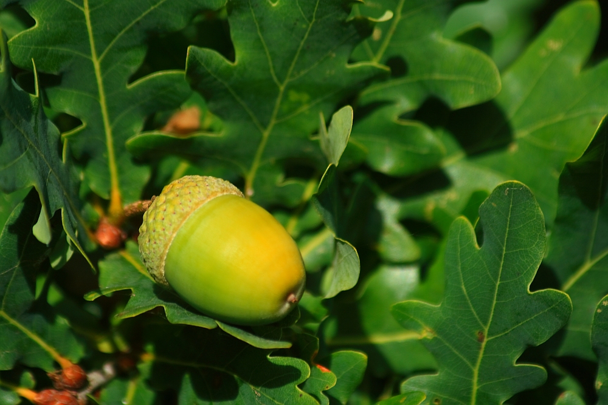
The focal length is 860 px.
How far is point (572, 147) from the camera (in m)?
0.173
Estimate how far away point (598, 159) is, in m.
0.149
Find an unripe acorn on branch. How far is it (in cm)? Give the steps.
Location: (221, 252)
Edge pixels: (151, 203), (295, 304)
Apparent size = √((295 − 151)² + (304 − 203)²) = 176 px
Actual size ≈ 2.8 cm
Distance from the camera = focal length × actual size / apparent size = 860 × 2.8 / 176 = 13.7 cm
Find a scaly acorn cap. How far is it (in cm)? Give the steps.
Location: (175, 217)
Edge pixels: (142, 259), (208, 176)
Apparent size = √((208 − 142)² + (259 − 176)²) = 106 px
Actual size ≈ 1.8 cm
Distance from the camera = focal length × actual size / apparent size = 860 × 1.8 / 106 = 14.6 cm
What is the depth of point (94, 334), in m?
0.165
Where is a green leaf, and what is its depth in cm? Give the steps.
Location: (159, 296)
Edge pixels: (99, 267), (289, 345)
Apparent size = √((289 − 99)² + (345 − 267)²) = 205 px
Actual size ≈ 3.5 cm
Distance from the camera = focal length × actual size / apparent size = 860 × 3.5 / 205 = 14.7 cm
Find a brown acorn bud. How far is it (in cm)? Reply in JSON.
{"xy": [69, 378], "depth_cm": 15.6}
